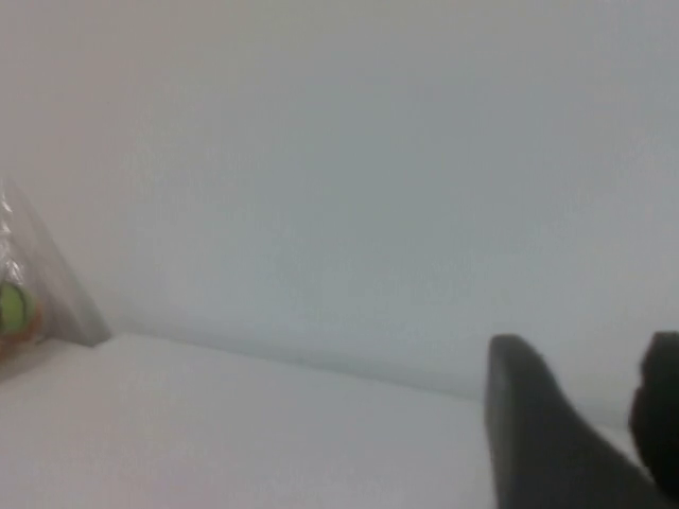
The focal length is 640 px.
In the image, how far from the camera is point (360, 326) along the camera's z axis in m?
0.620

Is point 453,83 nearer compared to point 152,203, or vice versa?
point 453,83

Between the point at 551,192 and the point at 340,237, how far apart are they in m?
0.197

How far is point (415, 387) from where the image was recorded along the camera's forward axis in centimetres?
62.4

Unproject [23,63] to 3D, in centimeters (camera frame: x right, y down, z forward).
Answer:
(-35.5, -23.0, 74.8)

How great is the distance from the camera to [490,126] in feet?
1.545

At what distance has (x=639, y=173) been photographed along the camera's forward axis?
1.408 ft

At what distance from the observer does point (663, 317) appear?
1.496 feet

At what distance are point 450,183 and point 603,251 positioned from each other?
123mm

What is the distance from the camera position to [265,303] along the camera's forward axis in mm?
683

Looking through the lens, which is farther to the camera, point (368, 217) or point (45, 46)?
point (45, 46)

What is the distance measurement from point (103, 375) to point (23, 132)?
1.062 feet

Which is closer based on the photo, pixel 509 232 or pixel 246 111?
pixel 509 232

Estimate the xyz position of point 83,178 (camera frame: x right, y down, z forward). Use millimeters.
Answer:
(-296, -99, 771)

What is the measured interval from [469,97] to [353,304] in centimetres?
23.1

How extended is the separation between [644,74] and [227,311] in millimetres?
478

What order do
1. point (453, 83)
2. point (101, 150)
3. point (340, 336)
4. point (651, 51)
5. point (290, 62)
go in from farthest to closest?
point (101, 150)
point (340, 336)
point (290, 62)
point (453, 83)
point (651, 51)

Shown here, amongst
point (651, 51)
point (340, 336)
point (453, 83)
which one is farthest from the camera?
point (340, 336)

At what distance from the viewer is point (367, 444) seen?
549mm

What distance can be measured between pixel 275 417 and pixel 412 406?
13.8 cm

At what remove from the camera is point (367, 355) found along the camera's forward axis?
0.630 meters

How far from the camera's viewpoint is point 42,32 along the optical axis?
2.322 feet

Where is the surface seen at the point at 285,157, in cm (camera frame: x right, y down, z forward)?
(-4.1, -9.6, 58.7)
